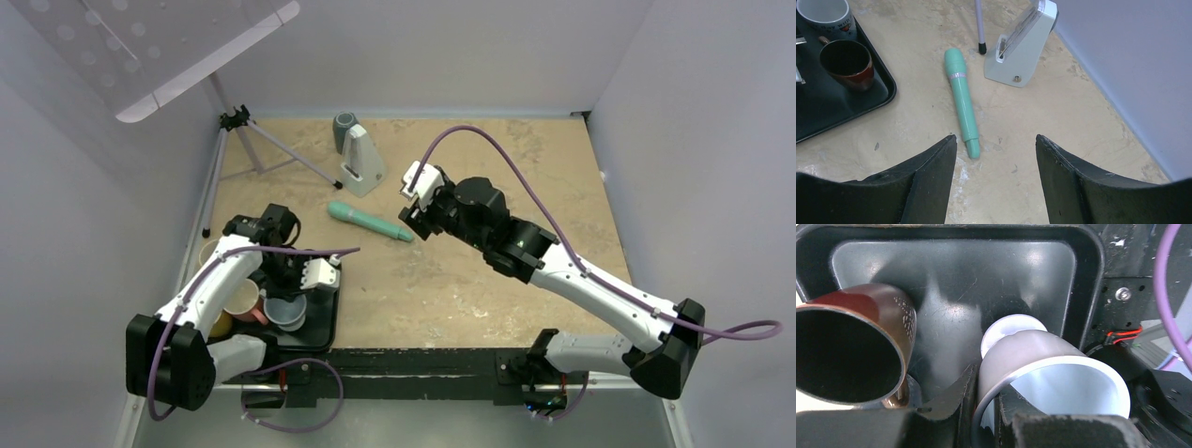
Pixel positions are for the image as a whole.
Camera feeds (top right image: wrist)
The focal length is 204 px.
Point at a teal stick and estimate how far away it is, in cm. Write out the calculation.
Location: (962, 98)
Edges: (952, 48), (973, 159)
Apparent size = sqrt((973 - 952)^2 + (159 - 48)^2) = 113 px
Physical size: about 23.4 cm
Depth = focal length * physical size / apparent size = 204 * 23.4 / 113 = 42.2 cm
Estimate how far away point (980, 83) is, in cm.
47.5
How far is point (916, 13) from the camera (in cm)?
48.0
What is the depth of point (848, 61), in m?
0.348
